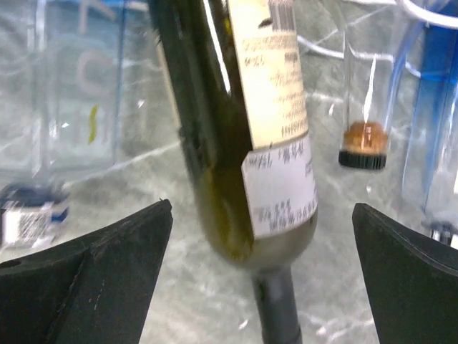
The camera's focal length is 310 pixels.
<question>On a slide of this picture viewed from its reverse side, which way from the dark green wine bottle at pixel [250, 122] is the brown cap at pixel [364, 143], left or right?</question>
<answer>Left</answer>
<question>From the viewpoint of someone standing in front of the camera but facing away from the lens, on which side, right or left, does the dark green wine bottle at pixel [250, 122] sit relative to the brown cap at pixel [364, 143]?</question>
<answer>Left</answer>
